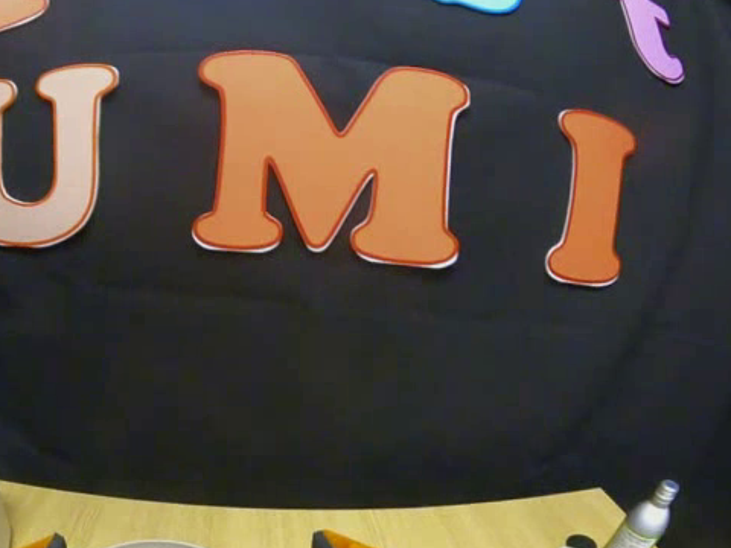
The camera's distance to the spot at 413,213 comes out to 68 cm.
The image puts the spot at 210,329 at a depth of 67 cm.
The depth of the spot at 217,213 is 64 cm.
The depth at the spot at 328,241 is 67 cm.
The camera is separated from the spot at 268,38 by 61 cm.
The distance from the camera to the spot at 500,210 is 70 cm.
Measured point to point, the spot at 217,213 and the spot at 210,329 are 19 cm apart.
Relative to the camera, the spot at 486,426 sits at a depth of 76 cm.
